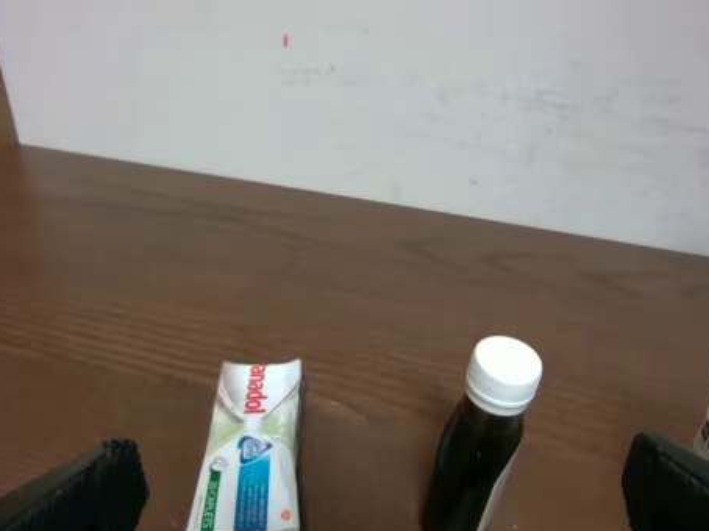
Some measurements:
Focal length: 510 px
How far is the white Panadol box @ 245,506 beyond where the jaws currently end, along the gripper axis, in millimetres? 93 millimetres along the approach axis.
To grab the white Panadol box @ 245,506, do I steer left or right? I'm going with left.
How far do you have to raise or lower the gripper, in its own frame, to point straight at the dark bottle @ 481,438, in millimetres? It's 85 millimetres down.
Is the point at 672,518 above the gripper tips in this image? No.
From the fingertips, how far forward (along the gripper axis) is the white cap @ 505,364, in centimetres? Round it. The white cap @ 505,364: 11 centimetres.
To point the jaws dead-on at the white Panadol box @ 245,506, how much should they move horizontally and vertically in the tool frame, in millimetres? Go 58 millimetres left and 123 millimetres down.
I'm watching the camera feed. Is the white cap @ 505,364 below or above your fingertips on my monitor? In the photo, the white cap @ 505,364 is above the fingertips.
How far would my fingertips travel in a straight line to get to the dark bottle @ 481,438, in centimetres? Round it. Close to 14 centimetres.
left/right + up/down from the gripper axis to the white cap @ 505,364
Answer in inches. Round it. Shift 2 inches right and 2 inches down.
